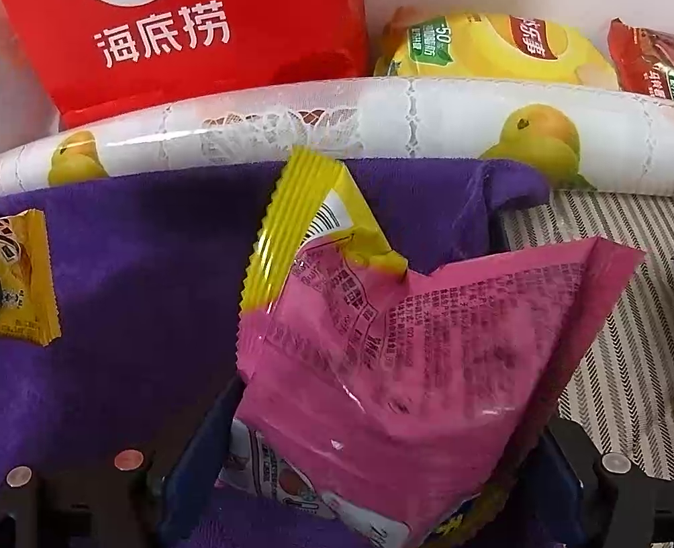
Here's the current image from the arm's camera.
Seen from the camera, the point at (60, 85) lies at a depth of 22.2 centimeters.
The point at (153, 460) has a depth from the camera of 7.4 centimeters.
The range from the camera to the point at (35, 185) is 20.8 centimeters.
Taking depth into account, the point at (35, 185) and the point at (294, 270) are 22.4 centimeters apart.
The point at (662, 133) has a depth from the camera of 15.4 centimeters.
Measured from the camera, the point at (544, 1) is 24.4 centimeters away.
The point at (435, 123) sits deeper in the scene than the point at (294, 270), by 7.9 centimeters.
